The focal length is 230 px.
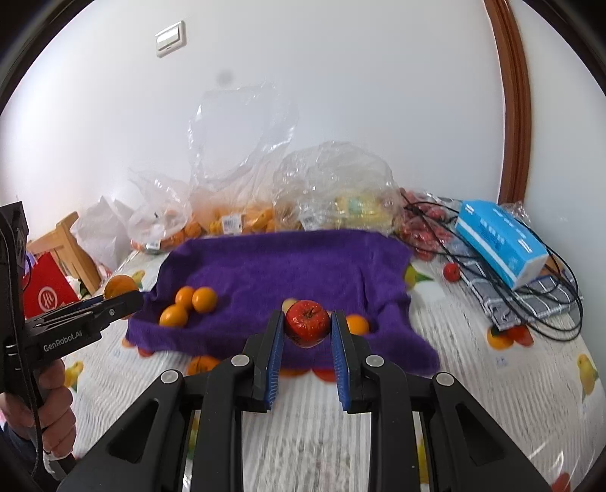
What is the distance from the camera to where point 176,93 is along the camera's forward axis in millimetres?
394

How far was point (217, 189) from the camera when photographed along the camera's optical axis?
267 mm

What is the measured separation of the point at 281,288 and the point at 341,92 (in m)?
0.40

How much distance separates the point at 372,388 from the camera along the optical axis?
0.07m

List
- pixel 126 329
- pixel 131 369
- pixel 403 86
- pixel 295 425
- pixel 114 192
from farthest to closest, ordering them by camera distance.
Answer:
pixel 114 192 > pixel 403 86 > pixel 126 329 > pixel 131 369 > pixel 295 425

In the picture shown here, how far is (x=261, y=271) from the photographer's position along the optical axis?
1.151ft

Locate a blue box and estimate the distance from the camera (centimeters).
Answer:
[504,242], 23.3 centimeters

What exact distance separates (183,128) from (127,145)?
0.734ft

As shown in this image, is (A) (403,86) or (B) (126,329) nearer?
(B) (126,329)

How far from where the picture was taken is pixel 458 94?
0.34m

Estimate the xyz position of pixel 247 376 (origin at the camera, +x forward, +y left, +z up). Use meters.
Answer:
(0.073, 0.021, -0.042)

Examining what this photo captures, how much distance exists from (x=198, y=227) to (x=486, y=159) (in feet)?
2.30

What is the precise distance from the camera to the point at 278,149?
319mm

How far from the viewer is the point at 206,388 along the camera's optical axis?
6.1cm

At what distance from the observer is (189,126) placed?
0.26 meters

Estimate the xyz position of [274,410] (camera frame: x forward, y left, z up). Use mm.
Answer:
(181, 30, -142)

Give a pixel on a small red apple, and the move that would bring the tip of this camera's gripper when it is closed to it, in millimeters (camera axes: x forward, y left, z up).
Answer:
(307, 328), offset (-20, 1, 2)

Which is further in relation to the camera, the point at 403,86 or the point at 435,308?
the point at 403,86

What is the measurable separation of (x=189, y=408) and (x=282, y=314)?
0.208 feet
